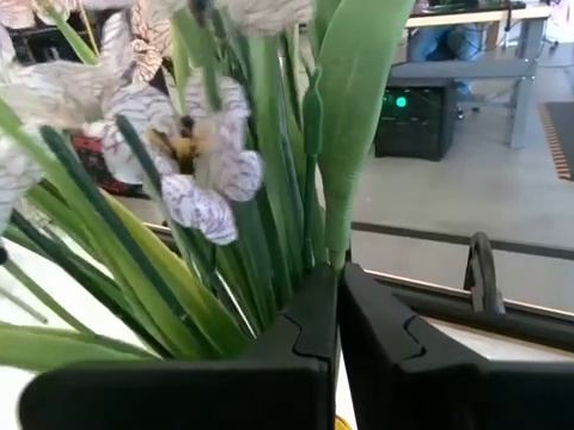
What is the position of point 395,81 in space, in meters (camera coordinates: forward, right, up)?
(2.531, 0.721, 0.885)

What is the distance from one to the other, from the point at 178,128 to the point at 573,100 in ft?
13.21

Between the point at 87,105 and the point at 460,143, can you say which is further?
the point at 460,143

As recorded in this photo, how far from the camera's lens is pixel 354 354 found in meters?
0.08

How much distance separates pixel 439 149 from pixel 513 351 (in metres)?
2.54

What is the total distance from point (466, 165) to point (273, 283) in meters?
2.65

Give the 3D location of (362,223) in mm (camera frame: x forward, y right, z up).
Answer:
(2049, 408, -48)

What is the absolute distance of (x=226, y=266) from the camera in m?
0.12

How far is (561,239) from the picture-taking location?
5.414 feet

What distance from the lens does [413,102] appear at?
2516 millimetres

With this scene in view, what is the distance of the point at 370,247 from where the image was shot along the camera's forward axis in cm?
185.7

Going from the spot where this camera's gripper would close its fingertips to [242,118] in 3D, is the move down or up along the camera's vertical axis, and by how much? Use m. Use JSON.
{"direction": "up", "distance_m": 0.045}

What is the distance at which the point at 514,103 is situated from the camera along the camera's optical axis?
8.686 feet

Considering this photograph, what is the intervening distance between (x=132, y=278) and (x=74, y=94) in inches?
2.21

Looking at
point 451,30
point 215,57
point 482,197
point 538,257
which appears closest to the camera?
point 215,57

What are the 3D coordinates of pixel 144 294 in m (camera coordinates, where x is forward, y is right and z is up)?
(0.118, -0.043, -0.024)

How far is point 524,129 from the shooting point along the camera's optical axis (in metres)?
2.78

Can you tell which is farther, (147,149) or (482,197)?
(482,197)

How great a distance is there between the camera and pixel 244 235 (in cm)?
11.3

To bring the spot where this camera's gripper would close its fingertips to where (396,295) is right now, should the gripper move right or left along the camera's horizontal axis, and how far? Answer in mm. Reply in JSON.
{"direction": "right", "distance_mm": 84}

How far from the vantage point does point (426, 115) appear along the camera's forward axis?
2.52 metres

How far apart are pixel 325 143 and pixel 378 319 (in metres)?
0.06

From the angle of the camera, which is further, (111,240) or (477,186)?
(477,186)

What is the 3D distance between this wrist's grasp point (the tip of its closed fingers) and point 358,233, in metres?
1.91

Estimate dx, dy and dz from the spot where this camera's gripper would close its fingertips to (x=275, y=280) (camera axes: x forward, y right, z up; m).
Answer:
(0.009, -0.018, -0.001)

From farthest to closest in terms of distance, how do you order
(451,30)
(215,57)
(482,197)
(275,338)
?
(451,30)
(482,197)
(215,57)
(275,338)

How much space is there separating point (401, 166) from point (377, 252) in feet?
3.34
